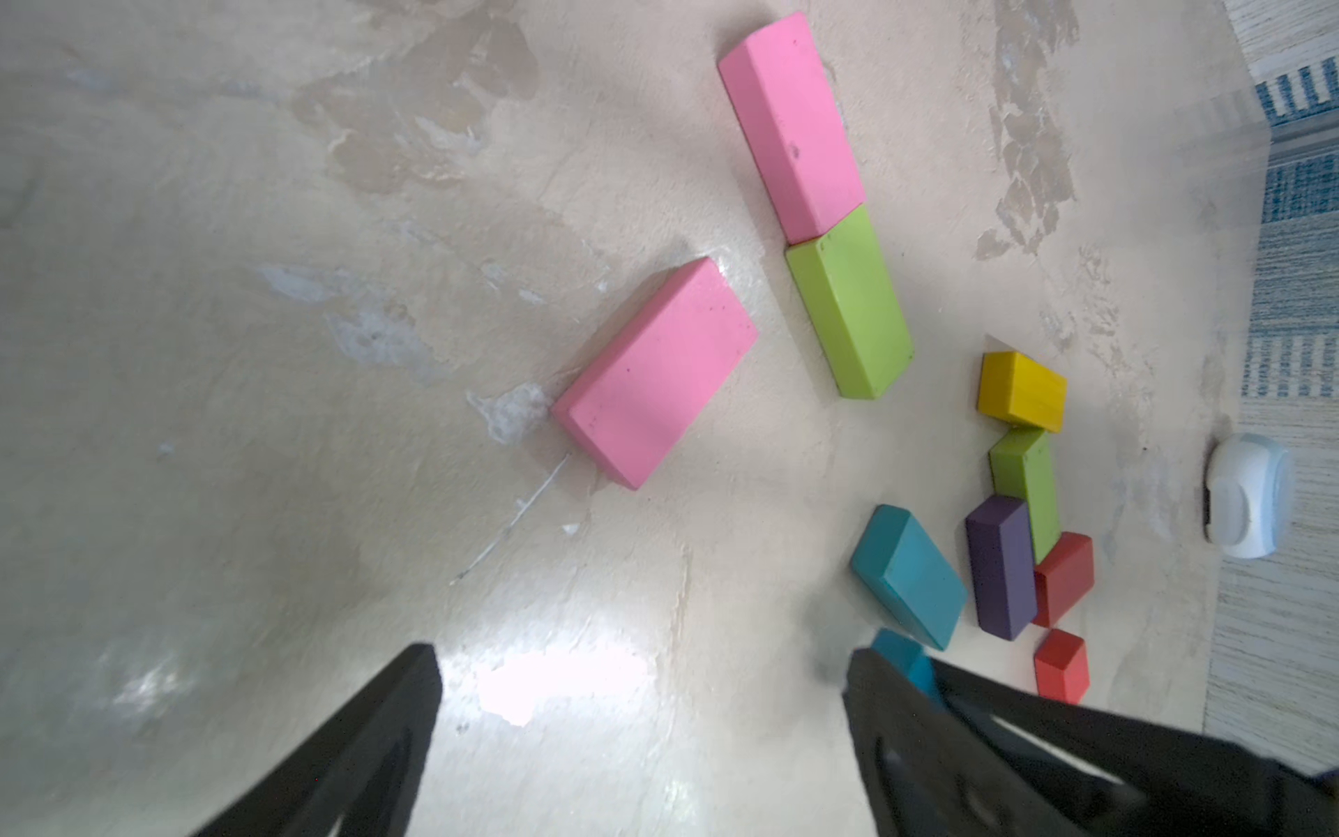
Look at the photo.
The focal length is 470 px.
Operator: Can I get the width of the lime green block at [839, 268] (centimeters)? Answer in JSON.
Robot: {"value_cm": 3.1}
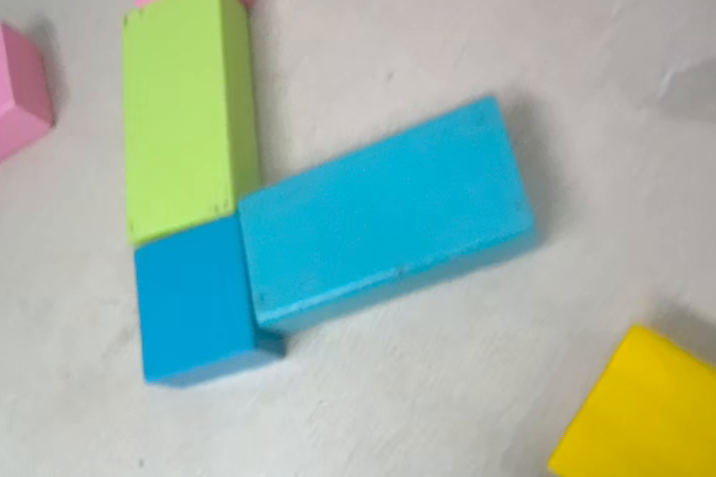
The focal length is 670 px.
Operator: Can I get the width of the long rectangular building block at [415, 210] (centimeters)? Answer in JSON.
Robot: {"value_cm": 3.0}
